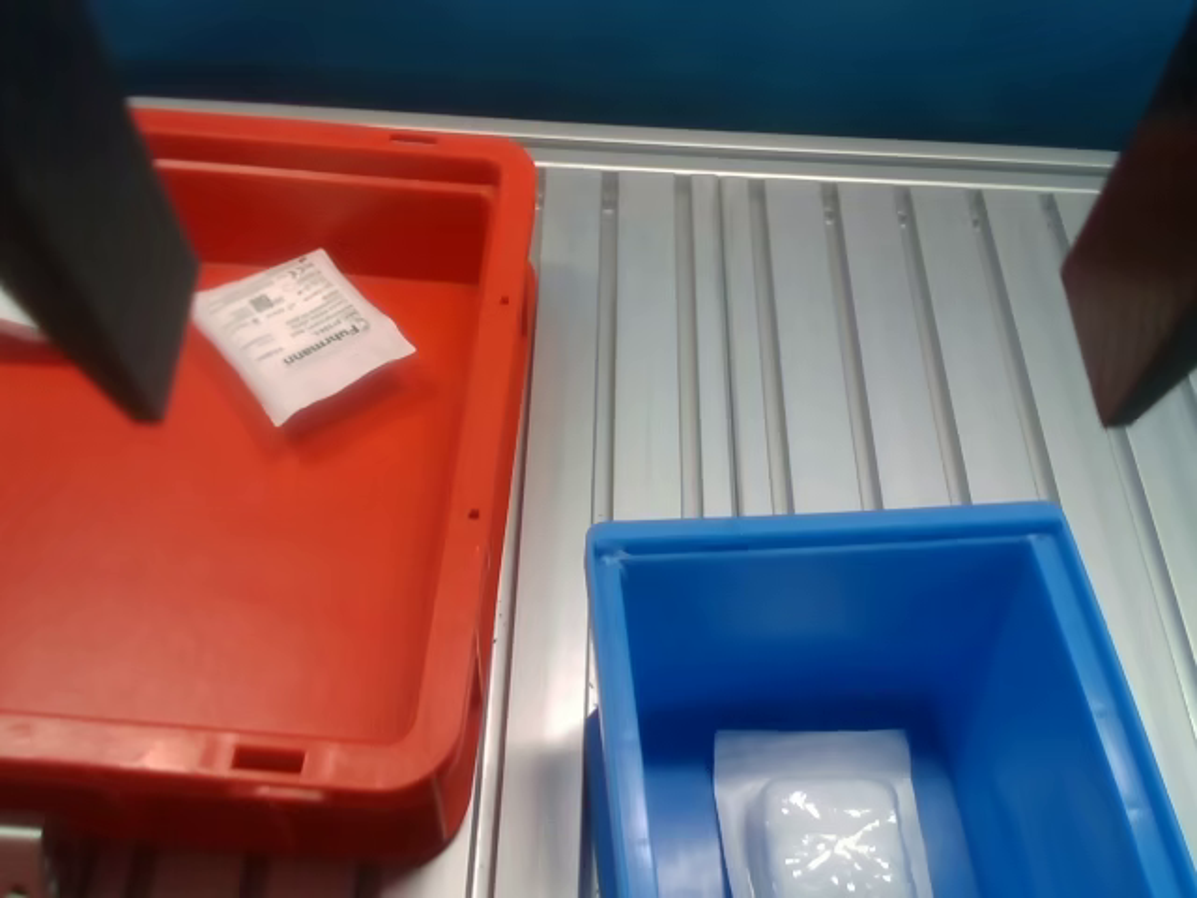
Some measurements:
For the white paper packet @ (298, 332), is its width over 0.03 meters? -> Yes.
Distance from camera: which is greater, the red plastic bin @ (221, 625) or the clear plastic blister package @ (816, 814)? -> The red plastic bin.
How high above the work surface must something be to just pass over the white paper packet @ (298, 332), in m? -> About 0.031 meters.
